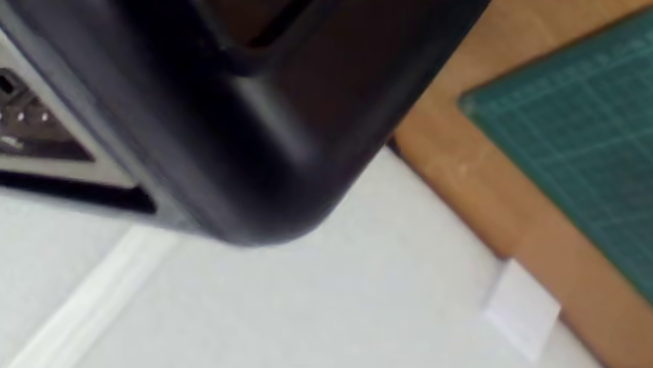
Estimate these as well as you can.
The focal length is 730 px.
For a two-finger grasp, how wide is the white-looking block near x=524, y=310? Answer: 7.1 centimetres.
